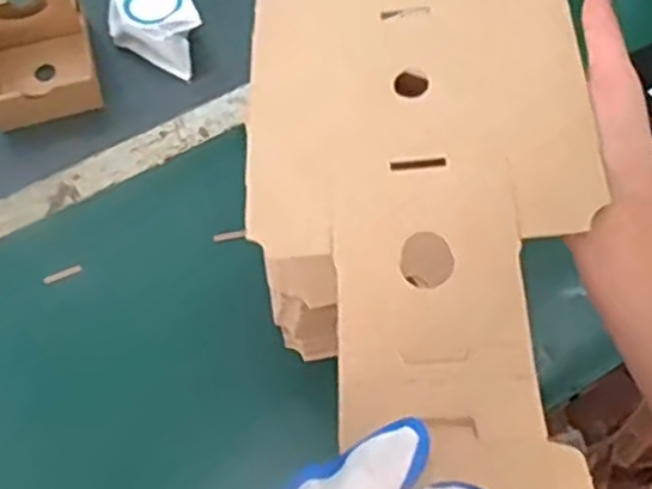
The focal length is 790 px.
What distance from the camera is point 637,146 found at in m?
0.406

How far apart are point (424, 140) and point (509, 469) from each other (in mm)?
174

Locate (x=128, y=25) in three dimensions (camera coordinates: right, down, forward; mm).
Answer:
(-185, -209, 736)

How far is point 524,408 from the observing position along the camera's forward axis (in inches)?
14.37

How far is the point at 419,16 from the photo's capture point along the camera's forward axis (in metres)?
0.464

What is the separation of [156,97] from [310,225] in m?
0.392

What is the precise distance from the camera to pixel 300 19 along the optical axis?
0.476 metres

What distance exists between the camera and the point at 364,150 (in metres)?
0.433

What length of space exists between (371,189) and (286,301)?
0.227 metres

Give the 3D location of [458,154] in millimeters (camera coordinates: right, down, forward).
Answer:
(73, -50, 423)

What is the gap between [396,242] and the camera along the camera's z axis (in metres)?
0.408

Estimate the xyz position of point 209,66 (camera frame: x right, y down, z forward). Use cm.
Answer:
(-11.2, -17.7, 76.4)

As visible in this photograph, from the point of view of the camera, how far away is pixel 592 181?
40.1 cm

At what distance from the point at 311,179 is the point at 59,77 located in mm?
433

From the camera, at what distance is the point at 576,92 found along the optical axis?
0.419m

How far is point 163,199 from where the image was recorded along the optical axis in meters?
0.718
